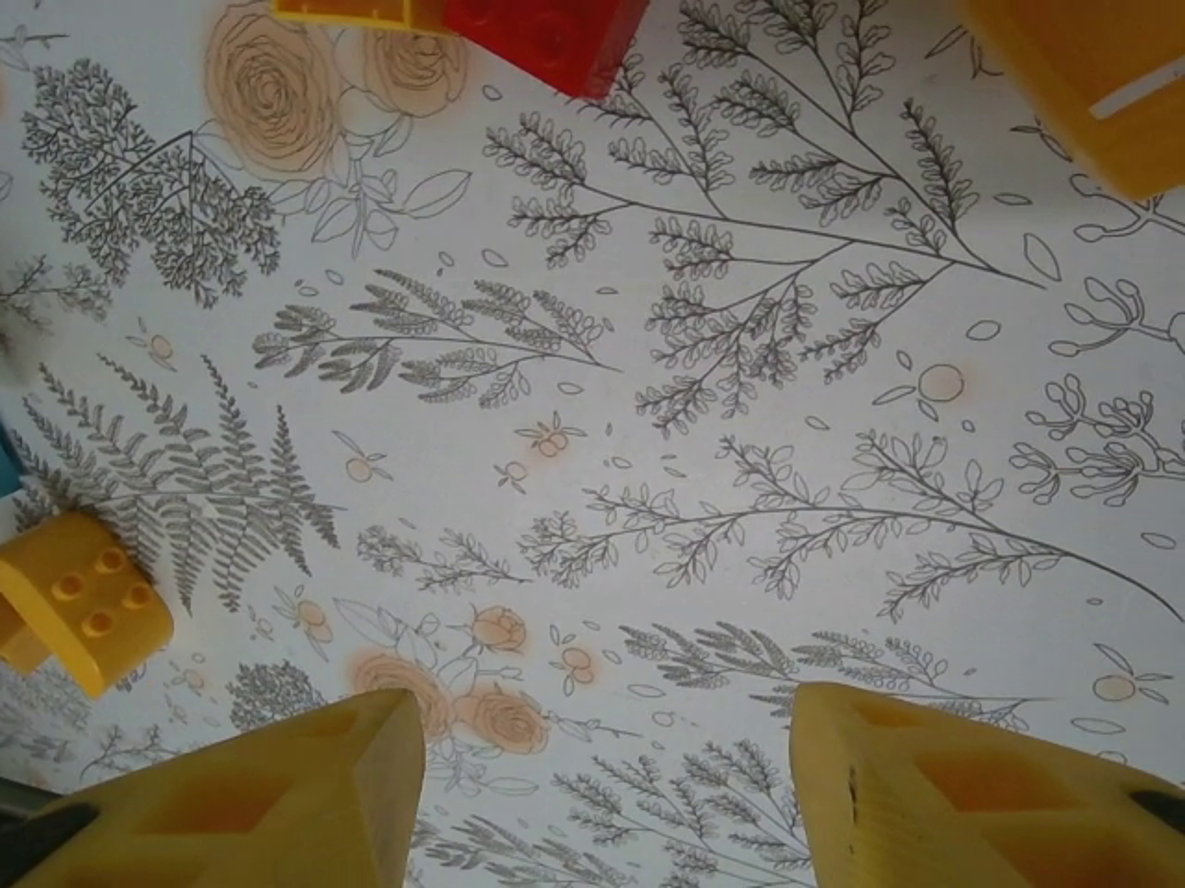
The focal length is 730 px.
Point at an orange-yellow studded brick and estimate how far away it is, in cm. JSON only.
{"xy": [74, 602], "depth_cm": 24.7}
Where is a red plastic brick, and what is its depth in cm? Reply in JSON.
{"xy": [548, 34], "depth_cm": 13.4}
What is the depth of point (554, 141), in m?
0.161
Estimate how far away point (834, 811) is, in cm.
7.9
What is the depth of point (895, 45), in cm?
13.5
